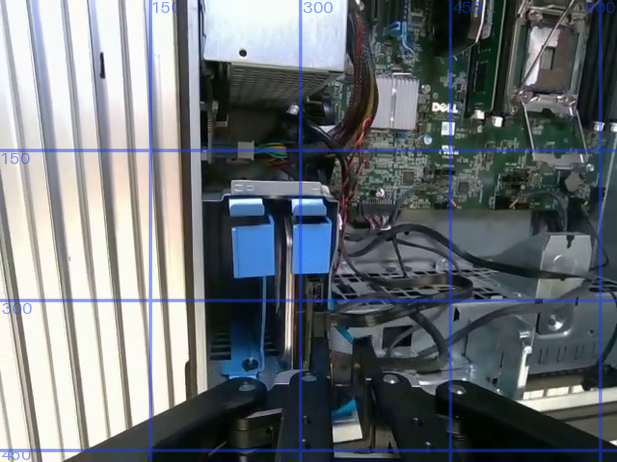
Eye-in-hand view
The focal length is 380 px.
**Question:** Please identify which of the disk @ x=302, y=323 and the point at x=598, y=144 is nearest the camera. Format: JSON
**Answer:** {"value": "disk @ x=302, y=323"}

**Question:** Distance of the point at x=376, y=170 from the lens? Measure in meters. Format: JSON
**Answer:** {"value_m": 0.336}

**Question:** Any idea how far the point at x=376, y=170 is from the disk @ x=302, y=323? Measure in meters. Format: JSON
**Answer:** {"value_m": 0.178}

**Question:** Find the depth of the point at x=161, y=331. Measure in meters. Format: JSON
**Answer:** {"value_m": 0.339}

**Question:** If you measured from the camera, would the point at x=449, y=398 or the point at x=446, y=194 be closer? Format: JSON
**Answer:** {"value": "point at x=449, y=398"}

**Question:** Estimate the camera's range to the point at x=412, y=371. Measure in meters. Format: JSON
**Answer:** {"value_m": 0.275}

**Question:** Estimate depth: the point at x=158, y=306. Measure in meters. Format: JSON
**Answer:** {"value_m": 0.335}

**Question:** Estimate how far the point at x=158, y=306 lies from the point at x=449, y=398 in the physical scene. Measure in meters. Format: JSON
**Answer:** {"value_m": 0.292}

